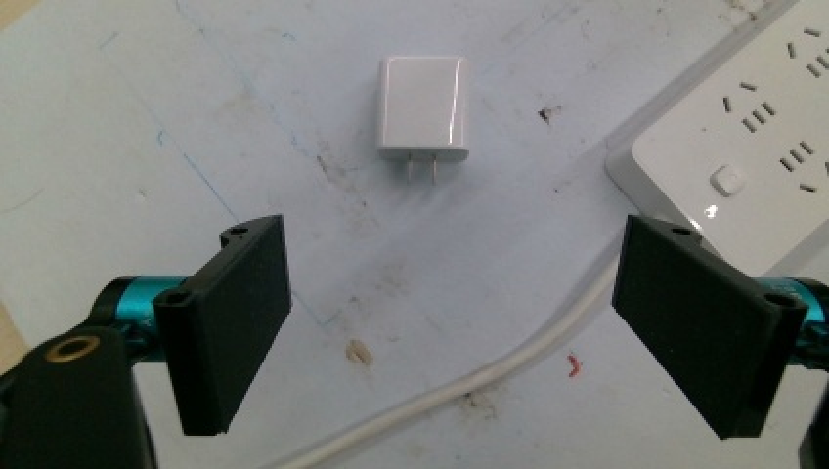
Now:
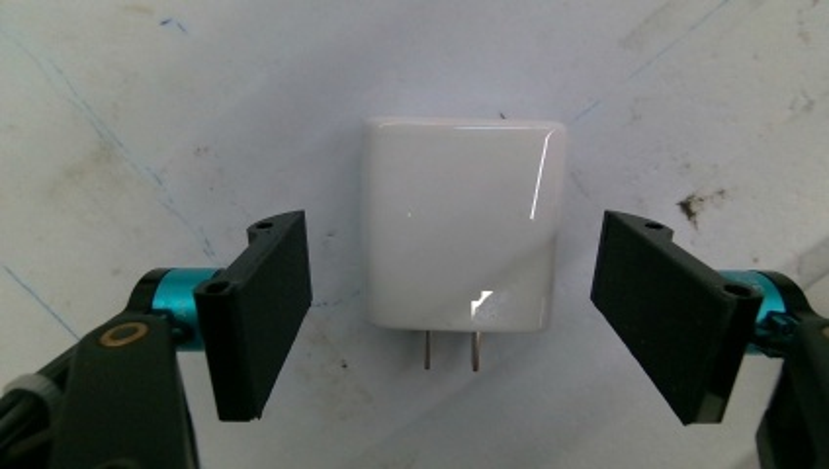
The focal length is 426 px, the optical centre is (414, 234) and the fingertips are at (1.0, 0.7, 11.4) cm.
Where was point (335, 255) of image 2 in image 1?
[361, 142]
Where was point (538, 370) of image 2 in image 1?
[473, 202]
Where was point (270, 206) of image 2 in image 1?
[329, 119]
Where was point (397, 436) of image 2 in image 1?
[394, 246]
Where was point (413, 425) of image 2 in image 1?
[403, 238]
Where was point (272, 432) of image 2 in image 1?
[320, 249]
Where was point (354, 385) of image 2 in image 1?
[369, 216]
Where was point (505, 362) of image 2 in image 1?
[453, 195]
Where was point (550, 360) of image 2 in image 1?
[479, 196]
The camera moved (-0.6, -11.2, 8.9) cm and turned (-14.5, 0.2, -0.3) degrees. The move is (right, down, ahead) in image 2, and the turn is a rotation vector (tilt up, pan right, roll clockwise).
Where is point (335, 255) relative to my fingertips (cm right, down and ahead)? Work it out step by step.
Same point in image 1: (361, 142)
Lens distortion: small
With the camera's turn undone = (361, 142) rotated by (14.5, -0.2, 0.3) degrees = (355, 19)
Disparity in y = 19 - 255 = -236 px
Pixels from centre = 19 - 234 = -215 px
Depth = (focal length * move down - pixels from centre * move ahead) / disparity = (426 * (-11.2) - (-215) * 8.9) / (-236) = (-4771.2 - (-1913.5)) / (-236) = -2857.7 / (-236) = 12.1 cm
Right of the camera = (x - centre x) * depth / focal length = (335 - 414) * 12.1 / 426 = -2.2 cm
Down from the camera = (y - centre y) * depth / focal length = (255 - 234) * 12.1 / 426 = 0.6 cm
Offset = (right, down, depth) - fingertips = (-2.2, 0.6, 12.1) - (1.0, 0.7, 11.4) = (-3.2, -0.1, 0.7) cm
Would the fingertips close on that exact spot? maybe
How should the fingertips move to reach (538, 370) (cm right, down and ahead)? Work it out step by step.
Same point in image 1: (473, 202)
Lens distortion: small
With the camera's turn undone = (473, 202) rotated by (14.5, -0.2, 0.3) degrees = (475, 89)
Disparity in y = 89 - 370 = -281 px
Pixels from centre = 89 - 234 = -145 px
Depth = (focal length * move down - pixels from centre * move ahead) / disparity = (426 * (-11.2) - (-145) * 8.9) / (-281) = (-4771.2 - (-1290.5)) / (-281) = -3480.7 / (-281) = 12.4 cm
Right of the camera = (x - centre x) * depth / focal length = (538 - 414) * 12.4 / 426 = 3.6 cm
Down from the camera = (y - centre y) * depth / focal length = (370 - 234) * 12.4 / 426 = 4.0 cm
Offset = (right, down, depth) - fingertips = (3.6, 4.0, 12.4) - (1.0, 0.7, 11.4) = (2.6, 3.3, 1.0) cm
Would the fingertips close on that exact spot? no
